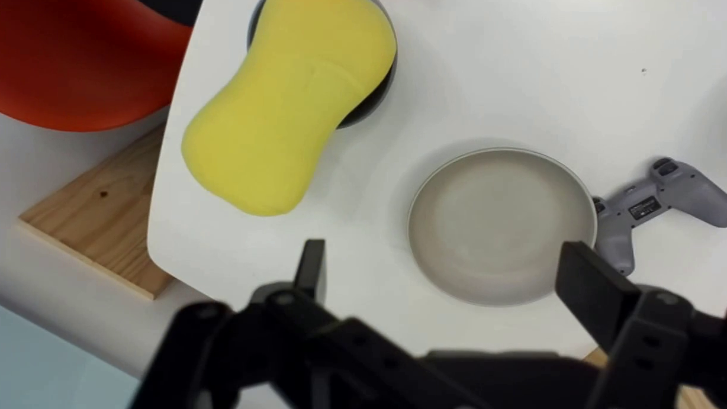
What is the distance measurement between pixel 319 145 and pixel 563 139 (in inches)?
11.87

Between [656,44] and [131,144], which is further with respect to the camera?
[131,144]

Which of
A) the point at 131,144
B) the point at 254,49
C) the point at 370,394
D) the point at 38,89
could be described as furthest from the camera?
the point at 131,144

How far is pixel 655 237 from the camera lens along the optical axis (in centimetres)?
55.4

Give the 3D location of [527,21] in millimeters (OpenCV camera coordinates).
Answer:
(176, -198, 470)

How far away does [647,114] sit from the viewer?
0.490 metres

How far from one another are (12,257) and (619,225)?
0.921 m

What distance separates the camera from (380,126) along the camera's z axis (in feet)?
1.820

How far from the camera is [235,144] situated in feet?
1.313

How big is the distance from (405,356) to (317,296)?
0.050 metres

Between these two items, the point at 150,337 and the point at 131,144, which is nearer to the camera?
the point at 150,337

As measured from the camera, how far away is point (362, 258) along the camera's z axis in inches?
25.73

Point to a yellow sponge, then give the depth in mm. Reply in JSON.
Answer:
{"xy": [289, 105], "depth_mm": 396}

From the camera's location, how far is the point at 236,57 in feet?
1.806

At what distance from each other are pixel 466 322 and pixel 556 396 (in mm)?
619

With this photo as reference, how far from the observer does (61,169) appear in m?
0.868

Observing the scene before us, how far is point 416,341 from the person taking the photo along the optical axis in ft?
2.332

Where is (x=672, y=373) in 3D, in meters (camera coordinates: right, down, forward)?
(0.059, 0.032, 0.082)
